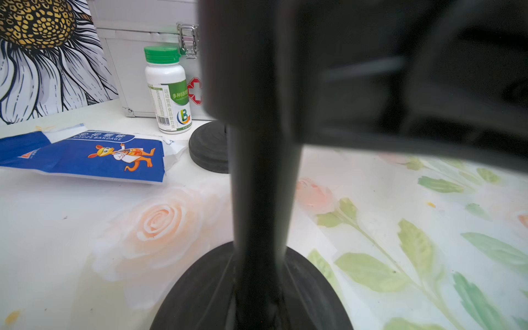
| the white bottle at <164, 71> distance to camera | 24.3 cm |
| the blue gauze bandage packet at <74, 151> ahead of fingertips along the gripper's pointing direction | 10.3 cm |
| L/R offset from the gripper to the white bottle at <164, 71> | left by 12.4 cm |
| up/down move to align with the white bottle at <164, 71> (tool frame) | up by 7.5 cm |
| left/right shift for the blue gauze bandage packet at <74, 151> | left by 18.1 cm |
| Cam-frame gripper up/down to face the blue gauze bandage packet at <74, 151> | up |
